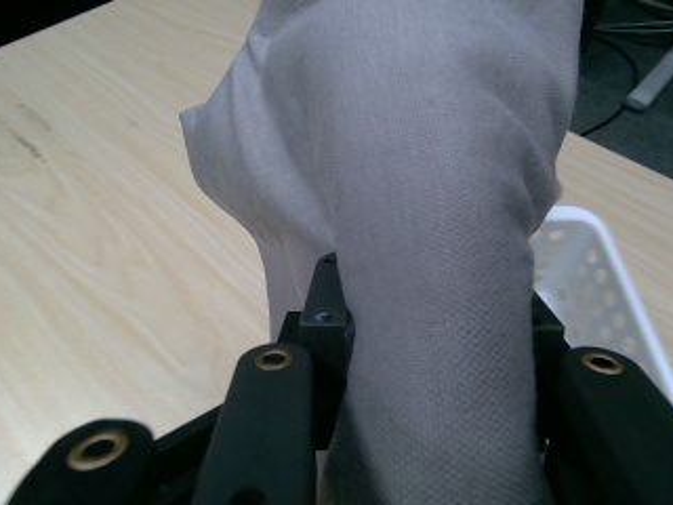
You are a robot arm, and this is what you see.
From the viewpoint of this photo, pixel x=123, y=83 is 18.8 inches away.
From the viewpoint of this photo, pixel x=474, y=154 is 2.7 inches away.
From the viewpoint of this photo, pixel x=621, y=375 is 2.6 inches away.
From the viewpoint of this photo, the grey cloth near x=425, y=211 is 2.7 inches away.
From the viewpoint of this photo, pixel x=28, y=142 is 17.1 inches away.
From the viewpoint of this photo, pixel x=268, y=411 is 2.4 inches away.
